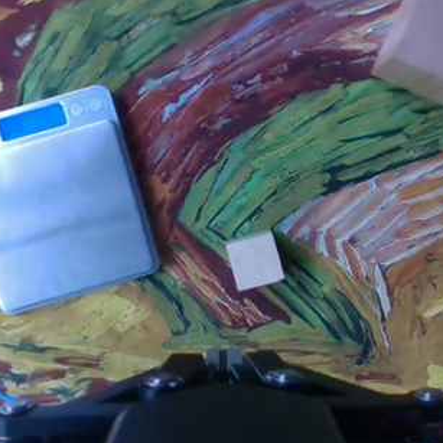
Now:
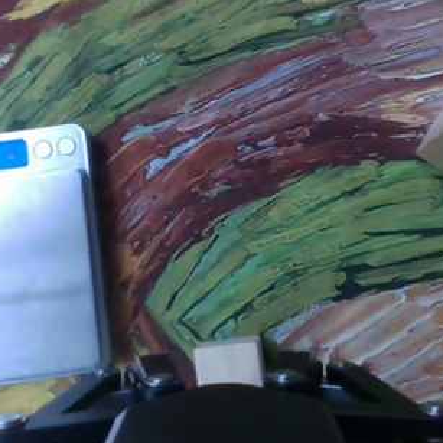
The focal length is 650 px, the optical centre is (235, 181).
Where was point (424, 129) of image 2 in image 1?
[376, 53]
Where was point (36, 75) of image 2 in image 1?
[57, 48]
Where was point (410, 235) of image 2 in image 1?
[374, 138]
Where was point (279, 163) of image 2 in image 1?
[266, 95]
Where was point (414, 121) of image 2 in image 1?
[367, 48]
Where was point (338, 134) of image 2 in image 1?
[310, 66]
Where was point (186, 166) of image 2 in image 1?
[194, 107]
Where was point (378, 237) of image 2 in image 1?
[350, 142]
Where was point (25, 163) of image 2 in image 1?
[64, 122]
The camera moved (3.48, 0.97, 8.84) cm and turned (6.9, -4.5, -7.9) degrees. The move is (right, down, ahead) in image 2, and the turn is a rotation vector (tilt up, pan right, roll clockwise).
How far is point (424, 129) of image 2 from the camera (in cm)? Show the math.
Match in image 1: (376, 53)
Lens distortion: small
Corrected for the turn = (376, 53) rotated by (-6.9, 4.5, 7.9) degrees = (439, 155)
Disparity in y = 155 - 129 = 26 px
Pixels from centre = 155 - 181 = -26 px
Depth = (focal length × move down - pixels from centre × move ahead) / disparity = (650 × 0.97 - (-26) × 8.84) / 26 = (630.5 - (-229.84)) / 26 = 860.34 / 26 = 33.1 cm
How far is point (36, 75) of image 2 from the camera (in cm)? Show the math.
Match in image 1: (57, 48)
Lens distortion: small
Corrected for the turn = (57, 48) rotated by (-6.9, 4.5, 7.9) degrees = (127, 111)
Disparity in x = 127 - 36 = 91 px
Pixels from centre = 127 - 235 = -108 px
Depth = (focal length × move right - pixels from centre × move ahead) / disparity = (650 × 3.48 - (-108) × 8.84) / 91 = (2262 - (-954.72)) / 91 = 3216.72 / 91 = 35.3 cm
